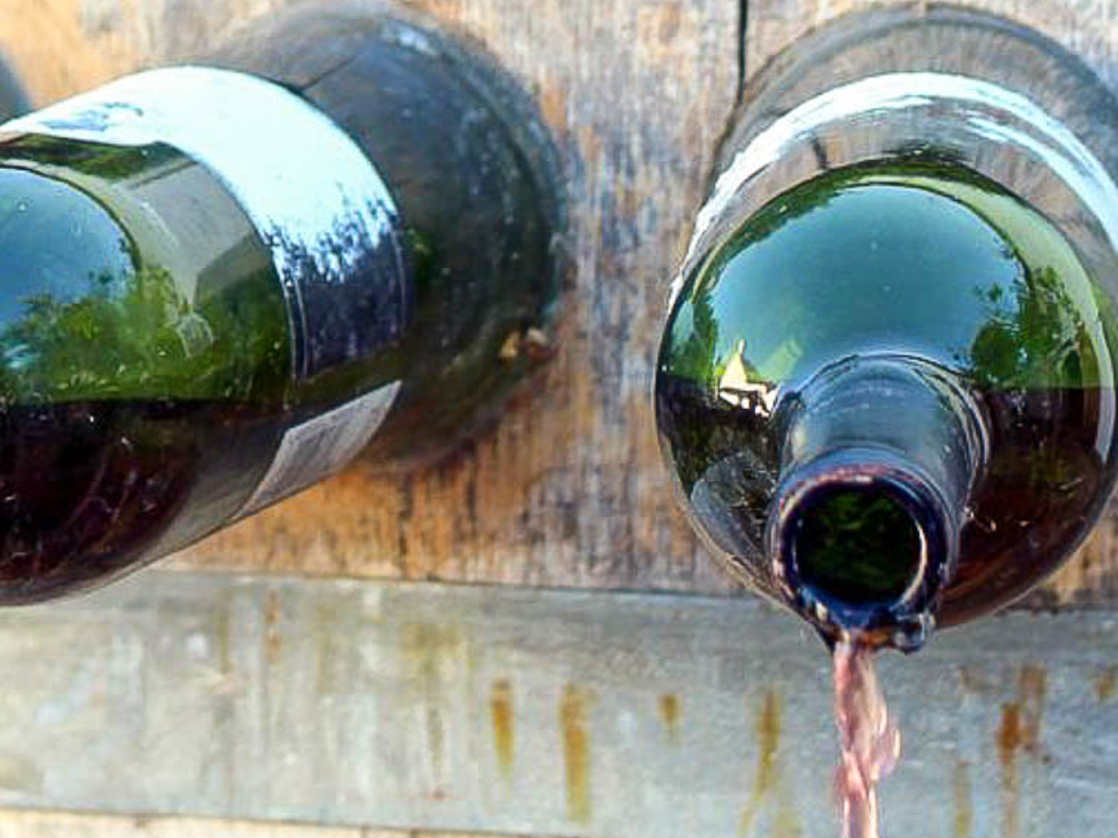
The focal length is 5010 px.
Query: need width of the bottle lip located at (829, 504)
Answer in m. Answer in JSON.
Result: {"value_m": 0.029}
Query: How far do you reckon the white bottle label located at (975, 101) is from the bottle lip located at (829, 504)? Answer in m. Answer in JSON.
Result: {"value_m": 0.130}
